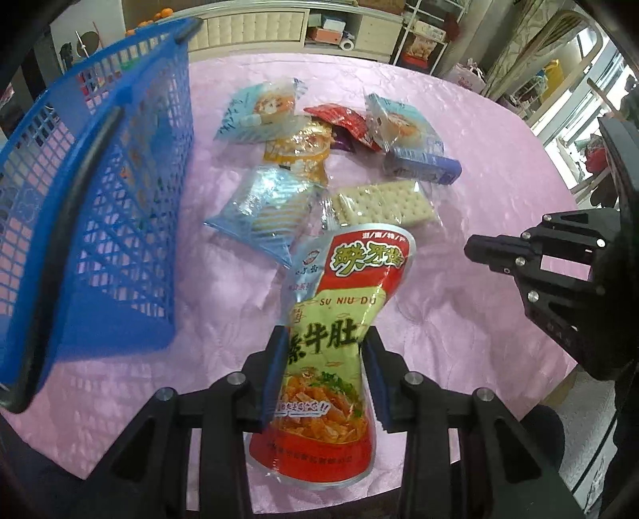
Query: Does the camera see the red packet at (343, 119) at a greater distance than the cracker pack at (383, 203)?
Result: yes
Query: At what distance from the camera does the blue box at (419, 168) appear in centimetres? Roughly is fine.
Result: 20 centimetres
Query: How far is the light blue packet at (263, 211) to the blue box at (419, 168) in centimetres? Roughly is fine.
Result: 14 centimetres
Query: Give the 3D distance separating the cracker pack at (383, 203) and the gold packet at (300, 147). I need it in centimetres. Roughly is fine.
Result: 9 centimetres
